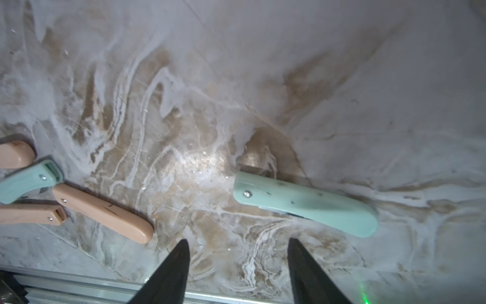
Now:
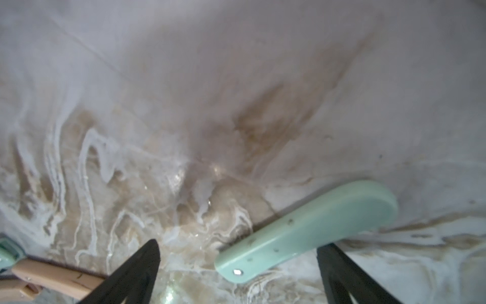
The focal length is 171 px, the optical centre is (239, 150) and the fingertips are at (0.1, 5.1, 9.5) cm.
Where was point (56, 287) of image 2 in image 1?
[88, 211]
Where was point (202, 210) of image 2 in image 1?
[238, 154]
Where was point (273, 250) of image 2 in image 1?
[290, 201]
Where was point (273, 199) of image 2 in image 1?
[299, 150]
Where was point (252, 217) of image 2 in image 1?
[279, 165]
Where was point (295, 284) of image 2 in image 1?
[300, 234]
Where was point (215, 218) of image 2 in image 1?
[246, 162]
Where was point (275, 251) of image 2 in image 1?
[291, 202]
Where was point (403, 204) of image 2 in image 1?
[401, 167]
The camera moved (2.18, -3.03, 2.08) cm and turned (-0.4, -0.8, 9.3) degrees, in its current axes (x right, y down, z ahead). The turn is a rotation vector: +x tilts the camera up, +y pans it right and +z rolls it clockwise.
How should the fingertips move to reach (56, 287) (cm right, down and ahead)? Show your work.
Match in image 1: (88, 211)
Lens distortion: small, but non-square pixels can throw off triangulation
Depth by eye: about 13.8 cm
Right of the camera: about -14.8 cm
Down from the camera: about 10.3 cm
From the fingertips = (right, down, depth) - fingertips = (-14.8, 10.3, 13.8) - (0.1, 5.1, 9.5) = (-14.9, 5.2, 4.3) cm
If I closed now, would that point be between the fingertips? no
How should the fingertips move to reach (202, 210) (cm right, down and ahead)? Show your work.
Match in image 1: (238, 154)
Lens distortion: small
With the camera's turn undone = (238, 154) rotated by (0.4, 0.8, -9.3) degrees = (241, 153)
Disparity in y = 153 - 210 = -57 px
Pixels from centre = 153 - 150 = 3 px
Depth = (focal length * move down - pixels from centre * move ahead) / disparity = (171 * (-3.03) - 3 * 2.08) / (-57) = (-518.13 - 6.24) / (-57) = -524.37 / (-57) = 9.2 cm
Right of the camera: about -1.9 cm
Down from the camera: about 3.0 cm
From the fingertips = (right, down, depth) - fingertips = (-1.9, 3.0, 9.2) - (0.1, 5.1, 9.5) = (-2.0, -2.1, -0.3) cm
If I closed now, would that point be between the fingertips? no
